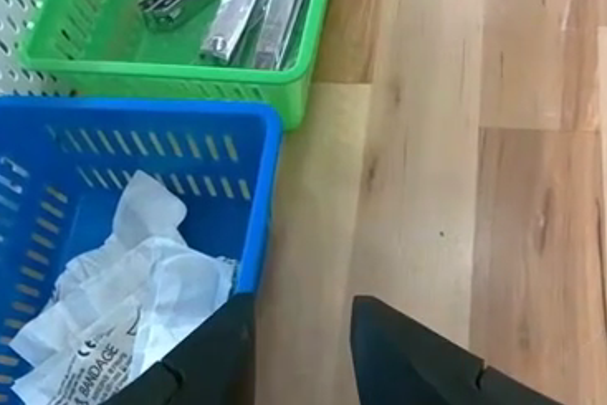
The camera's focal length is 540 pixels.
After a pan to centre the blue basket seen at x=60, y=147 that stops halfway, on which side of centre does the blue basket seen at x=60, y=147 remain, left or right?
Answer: Left
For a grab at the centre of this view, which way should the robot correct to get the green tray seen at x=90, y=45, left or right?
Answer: Left
